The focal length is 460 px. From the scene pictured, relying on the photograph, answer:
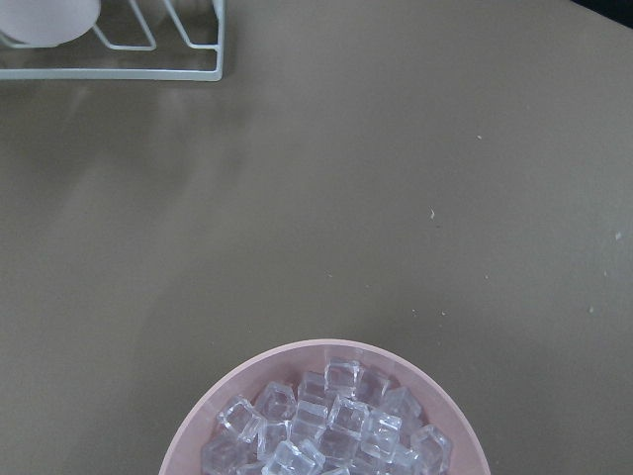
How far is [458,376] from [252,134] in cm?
27.1

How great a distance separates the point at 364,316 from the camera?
382 millimetres

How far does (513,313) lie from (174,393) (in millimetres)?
286

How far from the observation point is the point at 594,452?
0.37 metres

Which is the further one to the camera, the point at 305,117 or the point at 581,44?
the point at 581,44

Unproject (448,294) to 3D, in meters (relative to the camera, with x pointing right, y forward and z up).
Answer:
(0.111, 0.389, -0.046)

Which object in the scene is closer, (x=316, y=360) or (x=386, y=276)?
(x=316, y=360)

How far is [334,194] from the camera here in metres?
0.40

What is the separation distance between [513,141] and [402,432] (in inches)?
10.84

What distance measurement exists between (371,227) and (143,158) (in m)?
0.21

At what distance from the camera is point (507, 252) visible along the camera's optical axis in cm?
39.8

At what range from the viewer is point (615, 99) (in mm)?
432

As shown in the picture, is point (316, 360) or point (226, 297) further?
point (226, 297)

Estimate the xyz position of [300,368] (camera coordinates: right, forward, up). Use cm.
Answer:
(-1.2, 33.4, -9.3)

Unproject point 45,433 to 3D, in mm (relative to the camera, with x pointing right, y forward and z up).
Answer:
(-209, 353, -150)

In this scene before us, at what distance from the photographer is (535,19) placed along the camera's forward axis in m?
0.45

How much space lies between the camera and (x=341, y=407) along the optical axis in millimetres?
317

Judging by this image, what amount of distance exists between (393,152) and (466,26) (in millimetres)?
151

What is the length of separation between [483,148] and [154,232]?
298 mm

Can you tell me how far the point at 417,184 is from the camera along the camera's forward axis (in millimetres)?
407

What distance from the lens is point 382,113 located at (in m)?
0.42

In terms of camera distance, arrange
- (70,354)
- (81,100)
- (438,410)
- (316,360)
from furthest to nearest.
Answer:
1. (81,100)
2. (70,354)
3. (316,360)
4. (438,410)

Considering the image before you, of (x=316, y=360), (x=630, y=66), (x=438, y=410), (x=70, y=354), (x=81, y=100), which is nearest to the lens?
(x=438, y=410)
